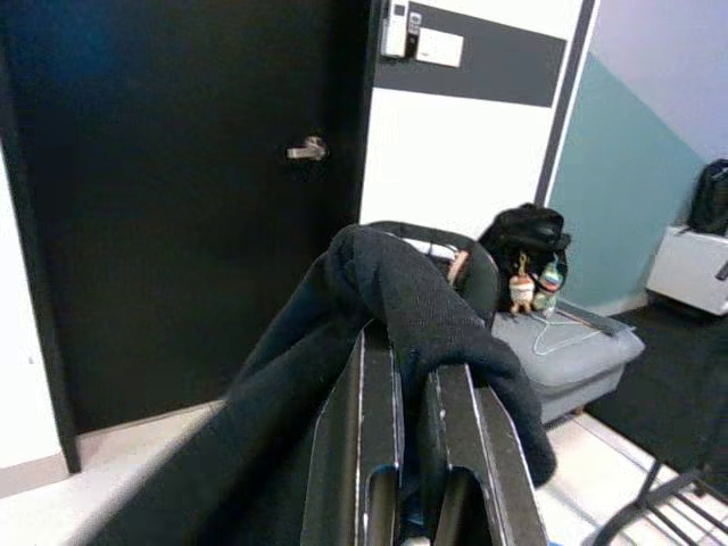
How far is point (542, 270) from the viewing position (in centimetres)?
140.1

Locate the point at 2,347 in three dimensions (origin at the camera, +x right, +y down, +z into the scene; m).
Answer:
(-0.757, 0.158, 0.953)

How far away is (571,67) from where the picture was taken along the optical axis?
1.502 m

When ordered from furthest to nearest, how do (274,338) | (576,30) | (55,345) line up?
(576,30), (55,345), (274,338)

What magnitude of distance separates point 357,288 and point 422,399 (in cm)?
4.1

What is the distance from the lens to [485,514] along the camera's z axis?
0.069m

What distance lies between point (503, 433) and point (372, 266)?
5.6 cm

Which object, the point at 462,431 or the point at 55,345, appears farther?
the point at 55,345

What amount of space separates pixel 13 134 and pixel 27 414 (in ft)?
1.967

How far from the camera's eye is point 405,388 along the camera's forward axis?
0.088 meters

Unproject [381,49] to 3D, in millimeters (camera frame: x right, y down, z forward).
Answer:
(29, -538, 1127)

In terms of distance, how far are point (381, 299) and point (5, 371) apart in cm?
117.4

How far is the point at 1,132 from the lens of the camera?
0.831m

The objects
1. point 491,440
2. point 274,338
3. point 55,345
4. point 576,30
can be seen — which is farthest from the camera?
point 576,30

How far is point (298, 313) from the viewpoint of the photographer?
139 millimetres

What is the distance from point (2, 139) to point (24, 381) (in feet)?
1.665

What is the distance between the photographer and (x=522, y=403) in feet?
0.267

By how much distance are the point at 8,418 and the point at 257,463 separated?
3.963 ft

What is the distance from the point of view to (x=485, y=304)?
39.80 inches

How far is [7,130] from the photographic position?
83.5 centimetres

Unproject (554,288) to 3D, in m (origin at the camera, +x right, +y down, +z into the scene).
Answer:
(0.557, 0.052, 1.399)

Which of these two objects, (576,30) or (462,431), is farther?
(576,30)

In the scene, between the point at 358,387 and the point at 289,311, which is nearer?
the point at 358,387
